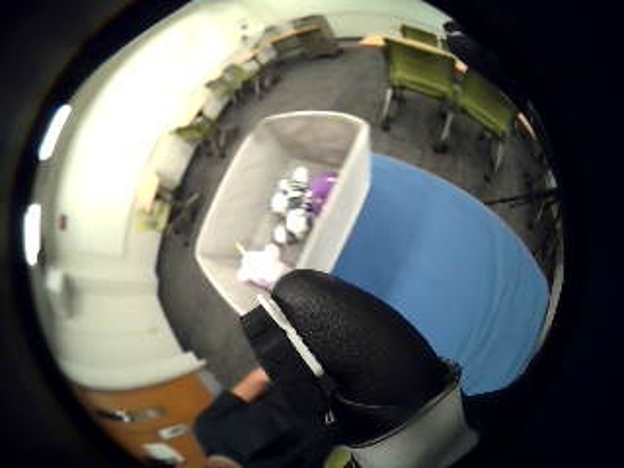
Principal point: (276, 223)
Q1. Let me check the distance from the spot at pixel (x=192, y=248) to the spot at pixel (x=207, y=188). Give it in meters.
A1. 0.801 m

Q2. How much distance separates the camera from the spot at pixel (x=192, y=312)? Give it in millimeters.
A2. 1559 mm

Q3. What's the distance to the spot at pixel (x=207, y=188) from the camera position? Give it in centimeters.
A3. 180.2 cm

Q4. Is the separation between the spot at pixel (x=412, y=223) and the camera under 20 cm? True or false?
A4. false

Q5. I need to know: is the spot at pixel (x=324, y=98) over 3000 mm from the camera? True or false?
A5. false

